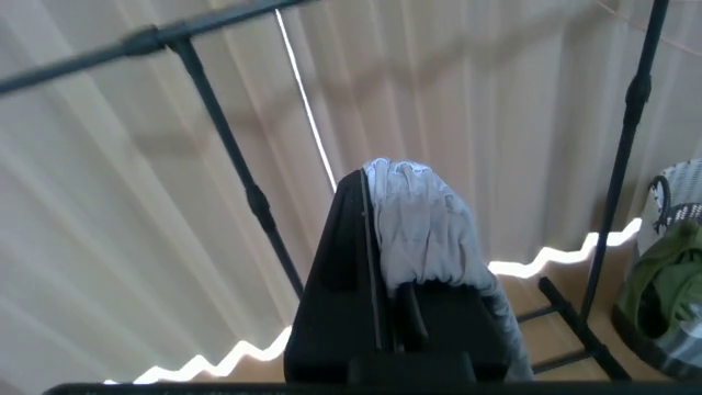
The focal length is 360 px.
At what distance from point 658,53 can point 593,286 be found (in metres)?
0.622

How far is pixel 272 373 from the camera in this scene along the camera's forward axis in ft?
4.037

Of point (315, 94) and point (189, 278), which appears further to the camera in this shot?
point (189, 278)

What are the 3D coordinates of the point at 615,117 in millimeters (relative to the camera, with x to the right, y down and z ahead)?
(741, -225, 979)

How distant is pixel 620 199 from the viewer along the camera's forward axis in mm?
1160

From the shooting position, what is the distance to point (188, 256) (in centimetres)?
100.9

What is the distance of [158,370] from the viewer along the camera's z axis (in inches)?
50.70

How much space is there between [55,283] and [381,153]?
971mm

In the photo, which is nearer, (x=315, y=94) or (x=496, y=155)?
(x=315, y=94)

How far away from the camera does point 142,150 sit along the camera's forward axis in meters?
0.783

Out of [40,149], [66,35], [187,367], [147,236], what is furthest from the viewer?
[187,367]

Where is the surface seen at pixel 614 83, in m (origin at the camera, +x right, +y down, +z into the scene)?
(0.693, -0.300, 0.919)

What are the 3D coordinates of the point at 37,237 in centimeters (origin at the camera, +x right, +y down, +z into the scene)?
(-78.6, 9.8, 89.1)

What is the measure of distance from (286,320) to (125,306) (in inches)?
20.05

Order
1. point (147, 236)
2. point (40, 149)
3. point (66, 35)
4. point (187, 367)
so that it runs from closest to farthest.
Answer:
point (66, 35) < point (40, 149) < point (147, 236) < point (187, 367)

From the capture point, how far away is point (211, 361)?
1287 millimetres

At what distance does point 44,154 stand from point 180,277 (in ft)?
1.524

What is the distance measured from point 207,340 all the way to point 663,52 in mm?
1594

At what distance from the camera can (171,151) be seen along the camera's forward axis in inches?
31.77

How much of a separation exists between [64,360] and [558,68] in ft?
5.627

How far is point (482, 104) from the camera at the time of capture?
34.69 inches

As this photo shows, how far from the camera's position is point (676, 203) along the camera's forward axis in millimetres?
978

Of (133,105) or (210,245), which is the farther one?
(210,245)
